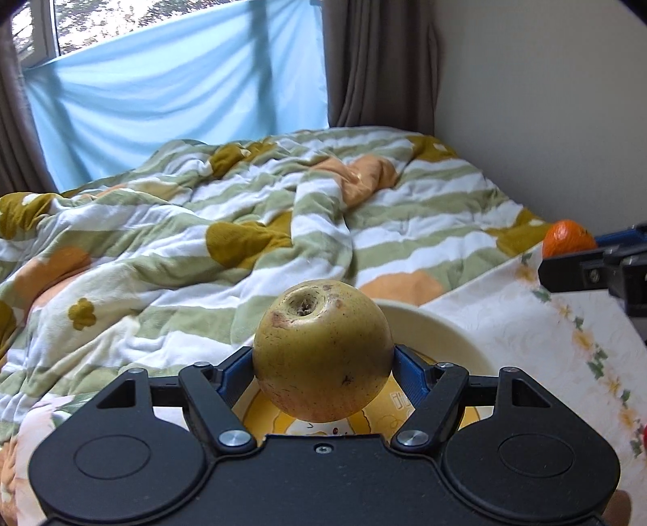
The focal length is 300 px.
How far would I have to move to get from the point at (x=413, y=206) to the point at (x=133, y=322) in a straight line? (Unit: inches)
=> Roughly 24 inches in a straight line.
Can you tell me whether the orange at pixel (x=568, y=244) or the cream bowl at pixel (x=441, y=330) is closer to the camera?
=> The orange is nearer the lens.
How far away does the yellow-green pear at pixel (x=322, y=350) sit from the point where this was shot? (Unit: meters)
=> I'd estimate 0.11 meters.
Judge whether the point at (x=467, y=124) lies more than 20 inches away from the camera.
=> Yep
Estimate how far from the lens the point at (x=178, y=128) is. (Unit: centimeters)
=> 100 centimeters.
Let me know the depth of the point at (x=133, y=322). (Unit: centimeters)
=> It's roughly 45 centimeters from the lens.
